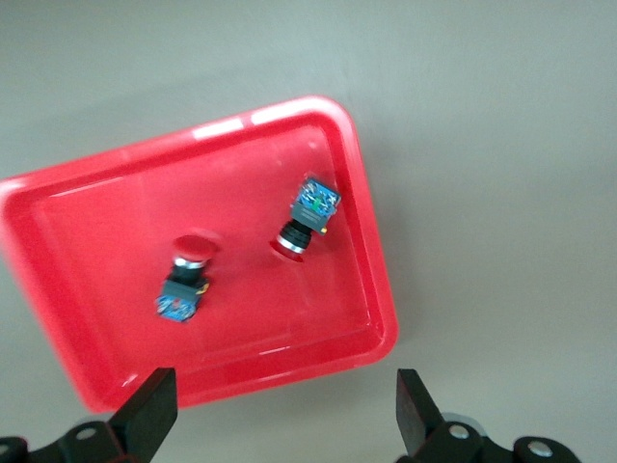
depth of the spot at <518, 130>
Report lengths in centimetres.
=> Approx. 34.9 centimeters.
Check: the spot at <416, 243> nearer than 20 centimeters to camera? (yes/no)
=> No.
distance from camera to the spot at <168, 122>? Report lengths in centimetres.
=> Approx. 33.8 centimeters.
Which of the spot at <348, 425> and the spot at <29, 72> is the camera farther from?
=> The spot at <348, 425>.
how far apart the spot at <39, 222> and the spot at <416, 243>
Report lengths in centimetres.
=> Approx. 36.8 centimeters.
